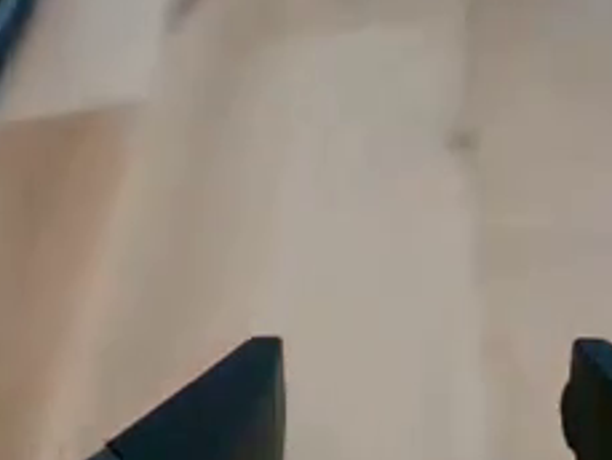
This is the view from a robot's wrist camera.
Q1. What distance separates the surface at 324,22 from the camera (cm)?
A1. 23.1

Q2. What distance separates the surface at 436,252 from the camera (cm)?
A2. 17.0

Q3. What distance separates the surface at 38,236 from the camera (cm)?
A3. 21.1

